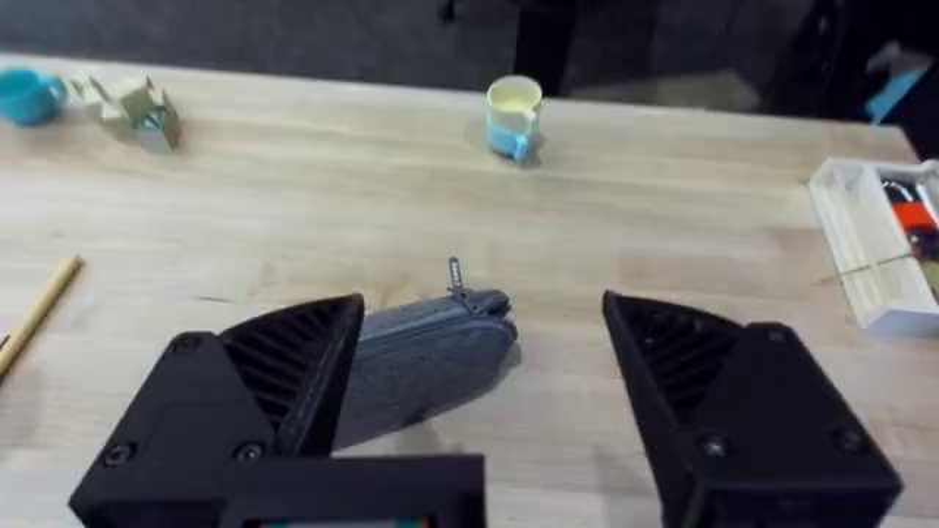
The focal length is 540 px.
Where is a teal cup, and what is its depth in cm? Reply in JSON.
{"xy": [34, 94], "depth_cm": 56.6}
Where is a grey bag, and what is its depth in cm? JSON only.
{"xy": [435, 357], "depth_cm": 37.2}
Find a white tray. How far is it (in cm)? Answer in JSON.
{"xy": [891, 298], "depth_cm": 48.6}
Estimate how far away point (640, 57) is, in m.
2.164
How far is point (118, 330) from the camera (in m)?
0.452
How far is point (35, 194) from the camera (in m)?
0.531
